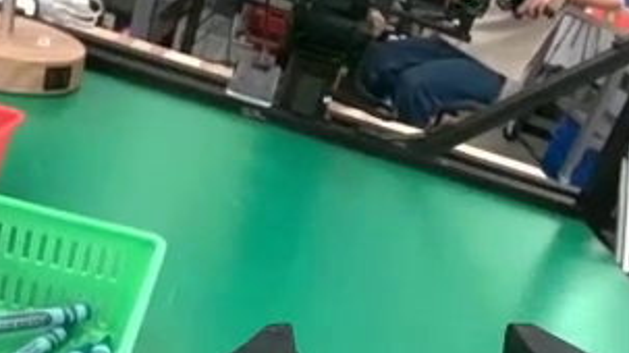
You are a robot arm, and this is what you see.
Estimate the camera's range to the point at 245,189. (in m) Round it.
About 0.57 meters
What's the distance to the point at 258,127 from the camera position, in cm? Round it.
About 73 centimeters
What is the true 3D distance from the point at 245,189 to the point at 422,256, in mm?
About 159 millimeters
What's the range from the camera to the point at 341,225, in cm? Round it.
About 57 centimeters
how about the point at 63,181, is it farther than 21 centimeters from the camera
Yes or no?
Yes
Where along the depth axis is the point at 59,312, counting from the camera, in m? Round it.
About 0.32 meters
